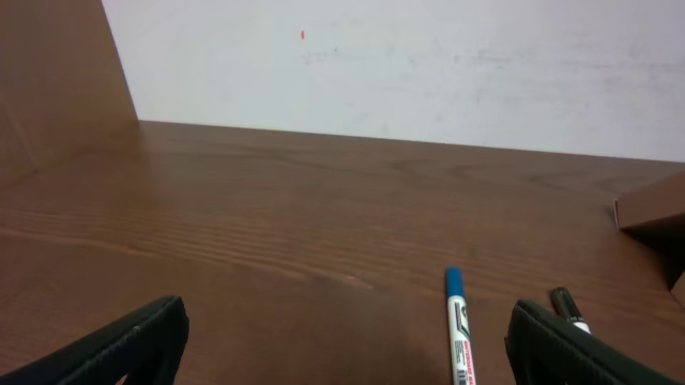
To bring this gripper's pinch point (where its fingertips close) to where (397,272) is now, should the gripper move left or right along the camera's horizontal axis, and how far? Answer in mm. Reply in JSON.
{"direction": "right", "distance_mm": 53}

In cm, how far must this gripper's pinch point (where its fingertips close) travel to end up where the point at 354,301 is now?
22.8

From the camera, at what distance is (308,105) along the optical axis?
631 millimetres

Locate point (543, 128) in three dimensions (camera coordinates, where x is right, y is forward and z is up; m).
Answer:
(0.321, 0.560, 0.105)

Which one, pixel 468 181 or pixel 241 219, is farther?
pixel 468 181

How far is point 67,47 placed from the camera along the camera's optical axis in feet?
1.880

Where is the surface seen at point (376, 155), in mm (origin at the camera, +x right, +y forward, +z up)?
(50, 570, 62)

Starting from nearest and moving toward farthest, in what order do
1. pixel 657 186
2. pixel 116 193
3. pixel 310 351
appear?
1. pixel 310 351
2. pixel 657 186
3. pixel 116 193

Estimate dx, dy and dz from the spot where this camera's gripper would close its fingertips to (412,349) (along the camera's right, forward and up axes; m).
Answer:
(0.054, 0.176, -0.088)

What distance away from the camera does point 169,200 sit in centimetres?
46.4

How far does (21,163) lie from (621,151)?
3.075 feet

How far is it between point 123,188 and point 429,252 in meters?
0.430

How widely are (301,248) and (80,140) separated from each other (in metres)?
0.511

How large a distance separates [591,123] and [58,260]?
28.92 inches

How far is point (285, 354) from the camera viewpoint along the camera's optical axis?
269mm

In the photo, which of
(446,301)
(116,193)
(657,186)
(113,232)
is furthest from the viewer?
(116,193)

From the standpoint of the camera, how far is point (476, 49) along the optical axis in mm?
523

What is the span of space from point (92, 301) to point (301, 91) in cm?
44.2

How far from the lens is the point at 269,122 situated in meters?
0.668

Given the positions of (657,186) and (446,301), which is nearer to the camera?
(446,301)

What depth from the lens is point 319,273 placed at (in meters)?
0.344

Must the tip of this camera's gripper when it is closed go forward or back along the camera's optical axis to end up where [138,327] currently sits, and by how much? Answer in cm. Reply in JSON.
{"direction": "back", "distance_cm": 2.1}

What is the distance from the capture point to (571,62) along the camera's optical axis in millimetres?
503

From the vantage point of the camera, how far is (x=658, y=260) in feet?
1.163

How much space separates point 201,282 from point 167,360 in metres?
0.269

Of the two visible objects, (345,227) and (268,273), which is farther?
(345,227)

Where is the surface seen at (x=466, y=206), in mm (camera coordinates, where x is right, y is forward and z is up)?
(154, 442, -17)
